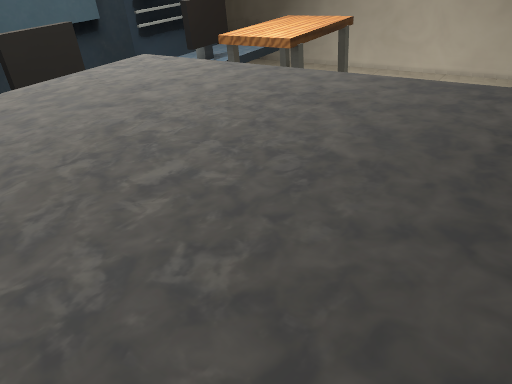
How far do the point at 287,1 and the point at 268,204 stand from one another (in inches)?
169.32

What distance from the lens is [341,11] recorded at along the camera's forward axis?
13.039 feet

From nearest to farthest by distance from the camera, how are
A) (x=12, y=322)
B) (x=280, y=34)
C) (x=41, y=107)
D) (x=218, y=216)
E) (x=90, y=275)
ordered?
(x=12, y=322) < (x=90, y=275) < (x=218, y=216) < (x=41, y=107) < (x=280, y=34)

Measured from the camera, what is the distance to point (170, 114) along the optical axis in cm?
80.4

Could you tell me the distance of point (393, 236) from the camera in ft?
1.355

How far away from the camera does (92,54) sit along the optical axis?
2.579 meters

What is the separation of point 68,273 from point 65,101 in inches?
26.32

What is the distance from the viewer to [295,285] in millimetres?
363

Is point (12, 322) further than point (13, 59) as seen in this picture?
No

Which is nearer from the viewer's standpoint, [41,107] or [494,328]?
[494,328]

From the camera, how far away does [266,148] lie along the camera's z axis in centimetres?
62.6

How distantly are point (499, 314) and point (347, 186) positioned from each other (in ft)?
0.748

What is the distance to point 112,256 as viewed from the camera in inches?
16.60

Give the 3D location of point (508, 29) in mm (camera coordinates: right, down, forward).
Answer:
(2010, -1293, 3235)

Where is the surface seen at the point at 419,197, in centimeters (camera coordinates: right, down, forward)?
(19.0, 0.6, 47.2)

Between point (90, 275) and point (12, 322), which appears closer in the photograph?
point (12, 322)

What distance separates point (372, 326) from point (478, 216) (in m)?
0.200

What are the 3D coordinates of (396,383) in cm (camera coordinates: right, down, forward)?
(9.5, 13.0, 27.5)

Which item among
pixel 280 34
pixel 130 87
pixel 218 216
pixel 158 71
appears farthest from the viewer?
pixel 280 34

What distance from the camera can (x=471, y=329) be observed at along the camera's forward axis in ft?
1.010

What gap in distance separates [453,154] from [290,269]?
0.322 m

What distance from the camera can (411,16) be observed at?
361.8cm

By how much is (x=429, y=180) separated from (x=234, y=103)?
45.0cm
